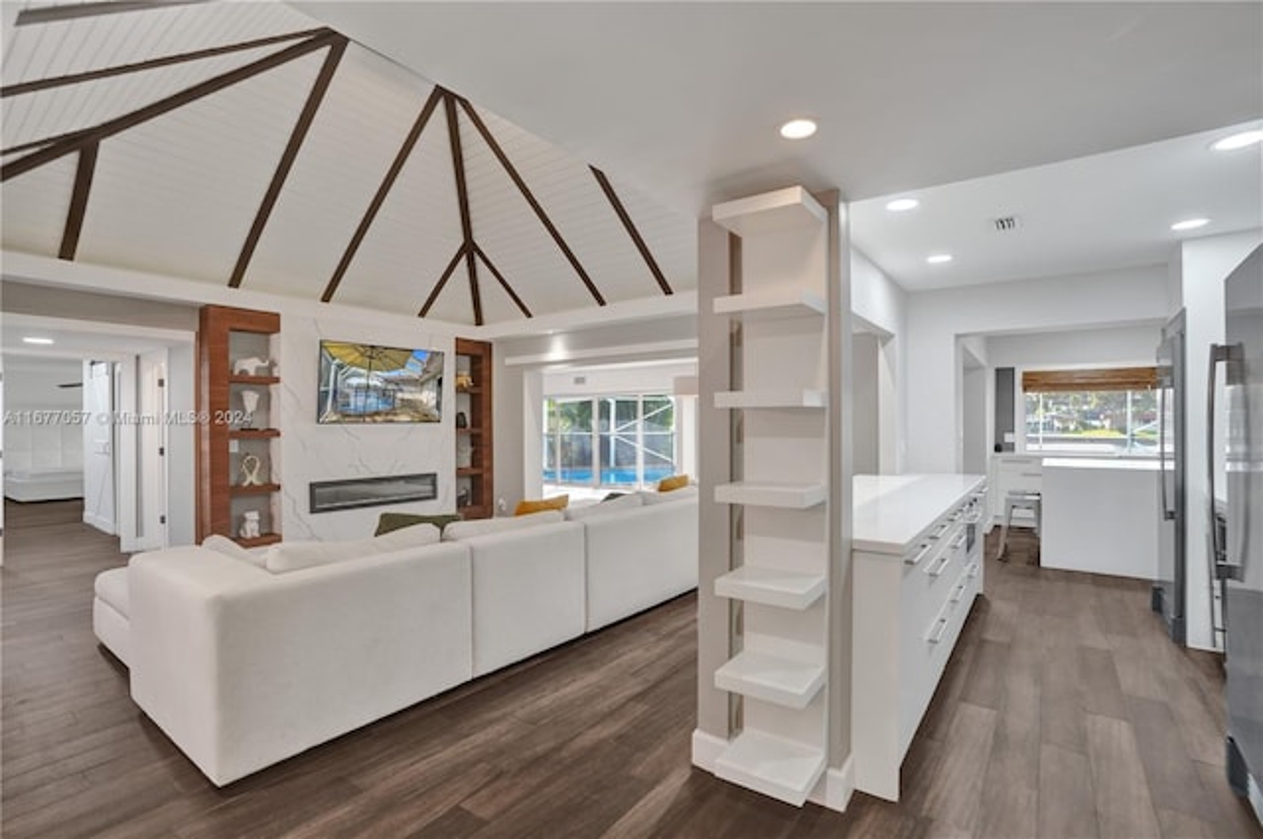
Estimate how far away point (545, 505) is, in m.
4.047
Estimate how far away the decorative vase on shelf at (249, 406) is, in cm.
555.1
